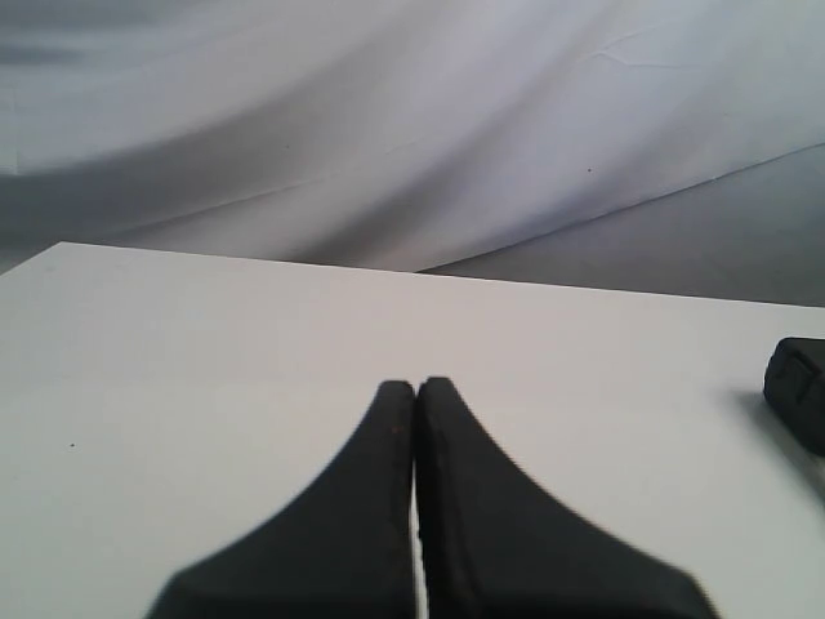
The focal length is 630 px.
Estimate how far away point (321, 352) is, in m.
0.549
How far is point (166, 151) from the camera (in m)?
0.926
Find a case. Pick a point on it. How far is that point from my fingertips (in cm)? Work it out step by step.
Where the fingertips would meet: at (418, 450), depth ~ 12.0 cm
Case: at (799, 388), depth ~ 46.6 cm
Ahead = object depth - fingertip depth = 46.6 - 12.0 = 34.6 cm
Right of the fingertips ~ 28.2 cm
Down from the fingertips ~ 4.7 cm
Total distance = sqrt(ahead**2 + right**2 + down**2) = sqrt(34.6**2 + 28.2**2 + 4.7**2) = 44.9 cm
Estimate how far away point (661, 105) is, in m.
0.865
